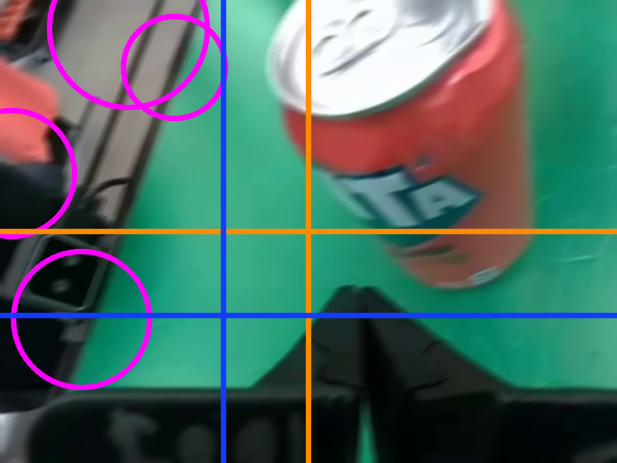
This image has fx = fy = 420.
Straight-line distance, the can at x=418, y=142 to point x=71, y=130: 239.6 cm.
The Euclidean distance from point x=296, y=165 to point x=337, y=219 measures 5.2 cm.
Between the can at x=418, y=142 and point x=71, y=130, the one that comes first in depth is the can at x=418, y=142.
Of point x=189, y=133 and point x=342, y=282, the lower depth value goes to point x=342, y=282.
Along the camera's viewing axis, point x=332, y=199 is 23.4 cm out.
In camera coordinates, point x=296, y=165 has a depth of 25.8 cm.
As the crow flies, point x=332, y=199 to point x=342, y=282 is 5.0 cm.
